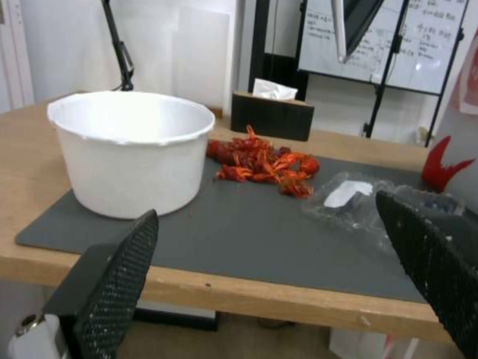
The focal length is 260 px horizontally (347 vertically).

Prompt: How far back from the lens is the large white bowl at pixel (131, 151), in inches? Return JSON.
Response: {"estimate_in": 11.8}

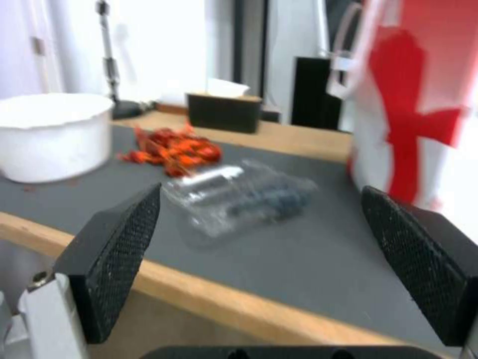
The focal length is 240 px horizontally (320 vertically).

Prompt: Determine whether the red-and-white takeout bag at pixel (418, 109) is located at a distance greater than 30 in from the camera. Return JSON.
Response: {"estimate": false}

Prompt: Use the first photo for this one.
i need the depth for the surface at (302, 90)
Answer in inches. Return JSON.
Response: {"estimate_in": 109.2}

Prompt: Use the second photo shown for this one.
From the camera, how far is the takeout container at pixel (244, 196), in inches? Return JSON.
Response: {"estimate_in": 17.1}

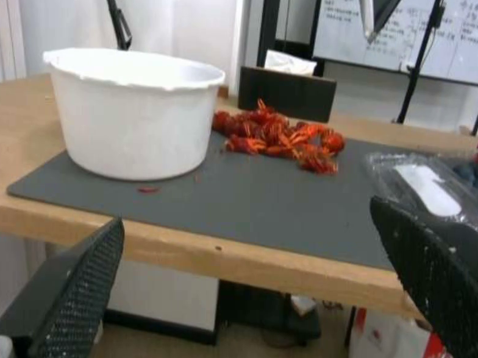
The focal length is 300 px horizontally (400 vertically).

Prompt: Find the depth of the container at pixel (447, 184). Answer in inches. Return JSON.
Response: {"estimate_in": 16.3}

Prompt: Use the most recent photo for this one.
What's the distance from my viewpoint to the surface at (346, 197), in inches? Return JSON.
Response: {"estimate_in": 15.5}

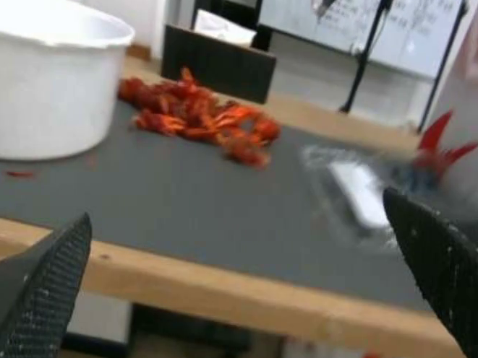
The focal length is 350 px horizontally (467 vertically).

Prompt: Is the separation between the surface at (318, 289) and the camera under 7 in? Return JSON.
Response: {"estimate": false}

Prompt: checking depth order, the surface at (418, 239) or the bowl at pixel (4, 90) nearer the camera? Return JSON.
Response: {"estimate": "surface at (418, 239)"}

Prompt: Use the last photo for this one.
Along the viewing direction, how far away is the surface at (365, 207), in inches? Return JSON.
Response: {"estimate_in": 15.6}

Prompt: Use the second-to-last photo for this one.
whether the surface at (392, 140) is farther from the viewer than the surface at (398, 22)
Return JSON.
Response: {"estimate": false}

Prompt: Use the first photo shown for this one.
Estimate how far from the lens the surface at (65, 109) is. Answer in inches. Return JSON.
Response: {"estimate_in": 15.0}

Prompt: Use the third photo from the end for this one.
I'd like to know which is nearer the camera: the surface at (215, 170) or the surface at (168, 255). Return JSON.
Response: {"estimate": "surface at (168, 255)"}

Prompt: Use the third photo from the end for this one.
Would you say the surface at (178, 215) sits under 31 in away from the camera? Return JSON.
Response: {"estimate": true}

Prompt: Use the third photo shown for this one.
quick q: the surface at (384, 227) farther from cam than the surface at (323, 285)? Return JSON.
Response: {"estimate": false}

